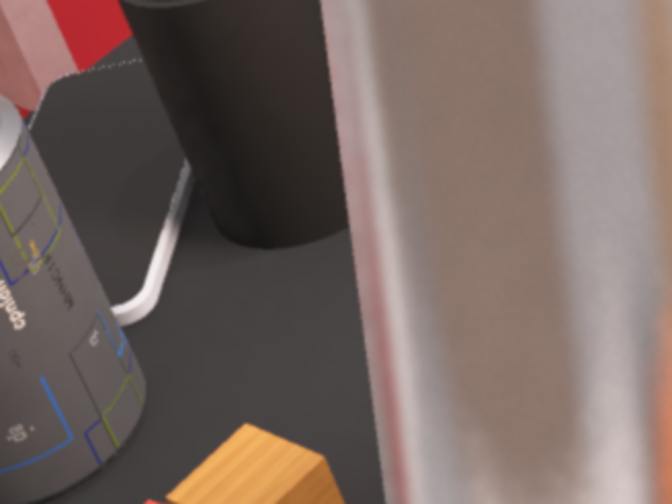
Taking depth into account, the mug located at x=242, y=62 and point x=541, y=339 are 47.7 cm apart.
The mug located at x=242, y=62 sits 76.4 cm from the camera.
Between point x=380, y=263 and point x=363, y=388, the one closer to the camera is point x=380, y=263.
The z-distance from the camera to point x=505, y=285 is 29.3 cm.
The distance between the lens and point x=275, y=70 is 76.8 cm.
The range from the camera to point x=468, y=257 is 29.5 cm.
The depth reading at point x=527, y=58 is 28.4 cm.
